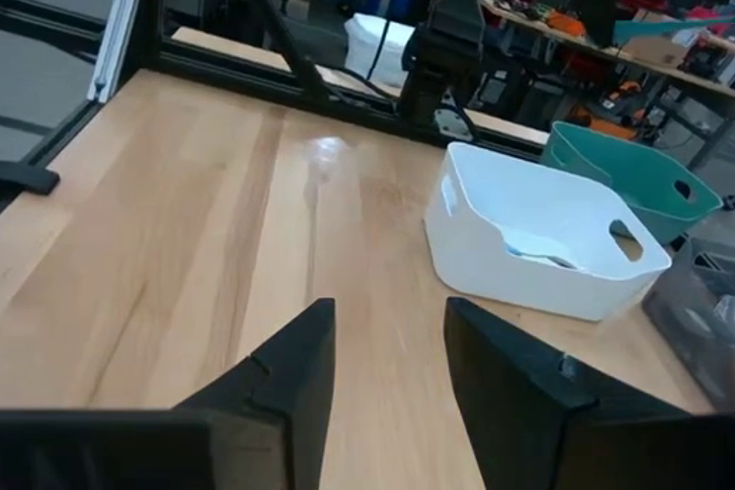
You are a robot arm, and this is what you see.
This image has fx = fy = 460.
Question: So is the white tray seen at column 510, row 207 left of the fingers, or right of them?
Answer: Right

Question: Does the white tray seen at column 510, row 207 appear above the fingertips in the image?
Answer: Yes

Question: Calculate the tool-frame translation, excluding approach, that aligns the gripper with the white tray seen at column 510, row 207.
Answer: Right by 6.5 in; down by 3.5 in

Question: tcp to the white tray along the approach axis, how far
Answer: 14.6 in

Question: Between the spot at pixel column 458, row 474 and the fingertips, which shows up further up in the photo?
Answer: The fingertips

